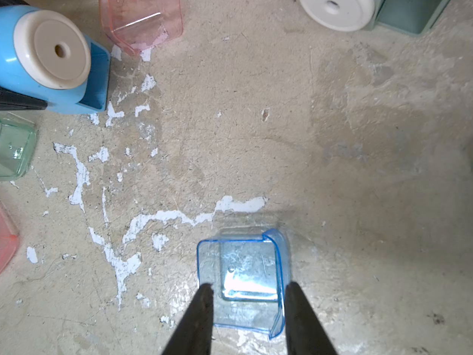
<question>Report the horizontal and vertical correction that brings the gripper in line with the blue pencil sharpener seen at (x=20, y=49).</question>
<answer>left 14.4 cm / up 7.1 cm</answer>
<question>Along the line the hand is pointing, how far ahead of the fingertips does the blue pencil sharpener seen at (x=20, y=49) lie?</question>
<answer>around 10.6 cm</answer>
